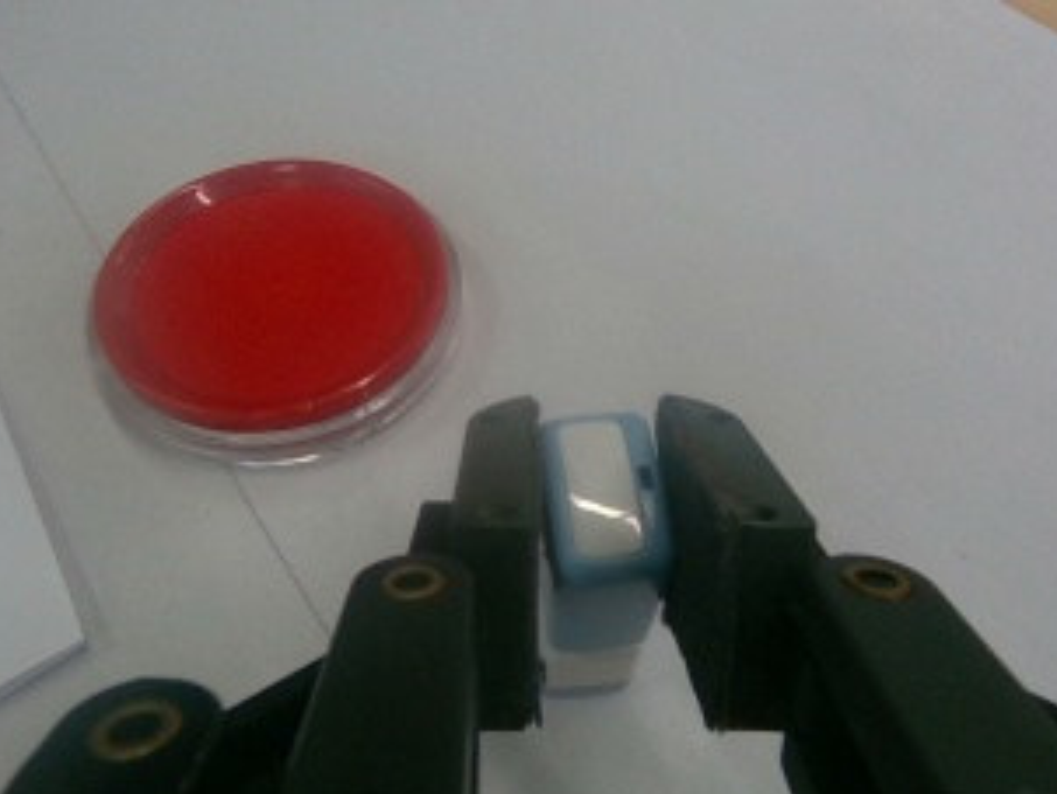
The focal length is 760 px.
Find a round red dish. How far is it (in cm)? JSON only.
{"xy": [278, 292], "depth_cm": 16.7}
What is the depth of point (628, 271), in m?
0.191
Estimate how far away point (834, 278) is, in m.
0.192
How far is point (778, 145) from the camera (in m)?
0.219
